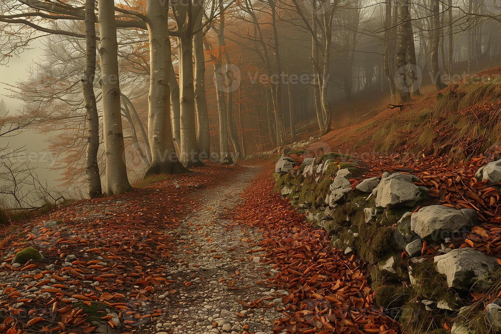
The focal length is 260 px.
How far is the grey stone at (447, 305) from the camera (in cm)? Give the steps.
Opposite edges: (436, 303), (460, 306)
Actual size ≈ 17.6 cm
Apparent size = √((460 − 436)² + (306 − 303)²) = 24 px
Depth = focal length × actual size / apparent size = 260 × 17.6 / 24 = 190.7 cm
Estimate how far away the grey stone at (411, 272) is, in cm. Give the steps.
Opposite edges: (422, 256), (411, 285)
Actual size ≈ 26.4 cm
Apparent size = √((422 − 411)² + (285 − 256)²) = 31 px
Depth = focal length × actual size / apparent size = 260 × 26.4 / 31 = 221.4 cm
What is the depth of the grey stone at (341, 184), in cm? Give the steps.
Opposite edges: (329, 187), (350, 183)
Actual size ≈ 32.7 cm
Apparent size = √((350 − 329)² + (187 − 183)²) = 21 px
Depth = focal length × actual size / apparent size = 260 × 32.7 / 21 = 404.9 cm
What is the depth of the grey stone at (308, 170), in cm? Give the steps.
Opposite edges: (312, 162), (304, 176)
Actual size ≈ 35.6 cm
Apparent size = √((312 − 304)² + (176 − 162)²) = 16 px
Depth = focal length × actual size / apparent size = 260 × 35.6 / 16 = 578.5 cm
